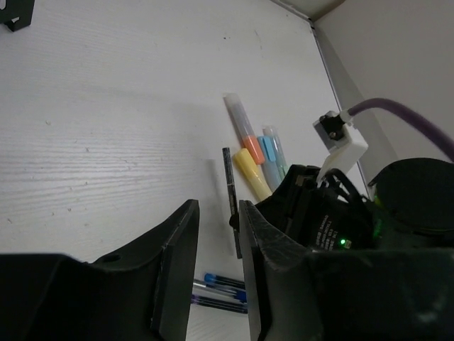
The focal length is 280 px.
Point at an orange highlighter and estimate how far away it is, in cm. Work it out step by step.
Position in the image: (235, 108)
Opposite edges: (229, 93), (259, 164)
Apparent span = √((259 − 229)² + (164 − 93)²) = 77 px
Physical span ≈ 12.1 cm
Distance = focal length × physical span ÷ apparent span = 280 × 12.1 ÷ 77 = 44.0 cm
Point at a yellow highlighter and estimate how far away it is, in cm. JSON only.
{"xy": [243, 159], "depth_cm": 39.3}
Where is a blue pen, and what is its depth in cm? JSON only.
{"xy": [270, 170], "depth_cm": 43.4}
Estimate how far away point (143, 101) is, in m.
0.332
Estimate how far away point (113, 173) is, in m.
0.284
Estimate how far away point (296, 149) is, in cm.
52.2
